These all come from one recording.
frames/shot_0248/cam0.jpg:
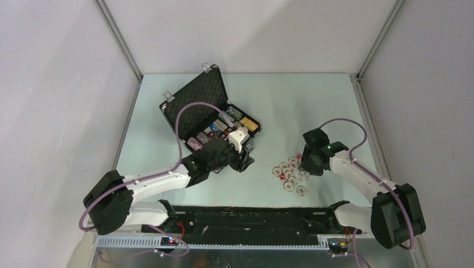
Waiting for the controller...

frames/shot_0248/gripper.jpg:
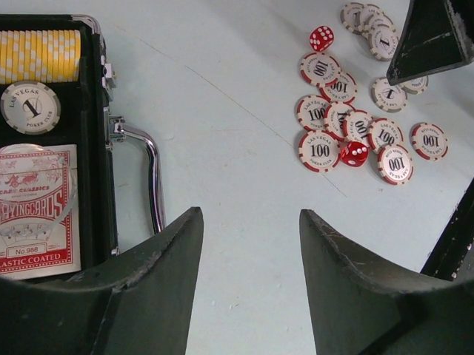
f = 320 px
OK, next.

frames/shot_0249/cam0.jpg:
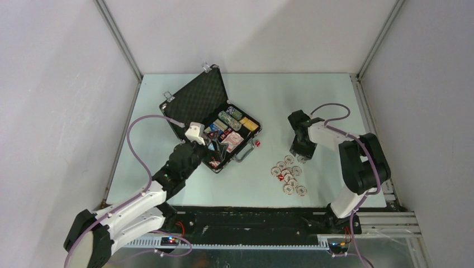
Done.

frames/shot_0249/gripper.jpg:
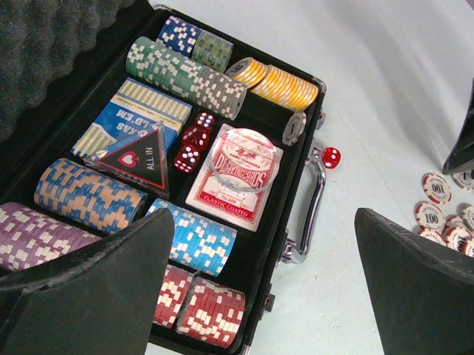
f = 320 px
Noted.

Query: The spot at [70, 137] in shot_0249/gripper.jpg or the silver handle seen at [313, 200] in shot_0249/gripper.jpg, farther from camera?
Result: The silver handle seen at [313, 200] in shot_0249/gripper.jpg, it's more distant.
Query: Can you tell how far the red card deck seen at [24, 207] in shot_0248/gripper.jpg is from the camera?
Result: I'd estimate 9 inches.
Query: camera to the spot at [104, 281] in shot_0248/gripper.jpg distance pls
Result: Its depth is about 3 inches.
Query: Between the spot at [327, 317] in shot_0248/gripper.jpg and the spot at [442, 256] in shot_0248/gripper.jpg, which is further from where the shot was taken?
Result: The spot at [442, 256] in shot_0248/gripper.jpg, by depth.
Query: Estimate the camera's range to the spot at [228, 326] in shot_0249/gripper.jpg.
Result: Around 8 inches.
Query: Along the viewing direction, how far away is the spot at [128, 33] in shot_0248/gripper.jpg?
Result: Maybe 12 inches.
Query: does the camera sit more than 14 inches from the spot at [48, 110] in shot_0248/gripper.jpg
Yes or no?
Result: no
